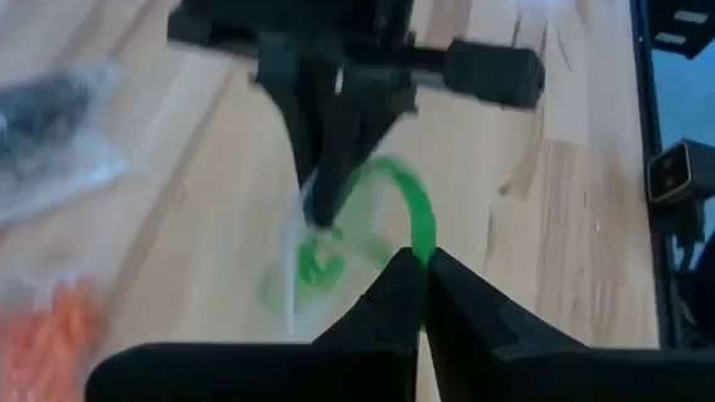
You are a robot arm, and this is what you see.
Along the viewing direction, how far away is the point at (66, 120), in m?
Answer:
approx. 0.368 meters
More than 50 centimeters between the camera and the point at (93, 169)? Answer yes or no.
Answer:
no
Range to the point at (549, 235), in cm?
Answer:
approx. 33.8 centimeters
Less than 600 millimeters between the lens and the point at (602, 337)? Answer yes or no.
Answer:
yes
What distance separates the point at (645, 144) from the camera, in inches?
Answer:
approx. 14.9 inches
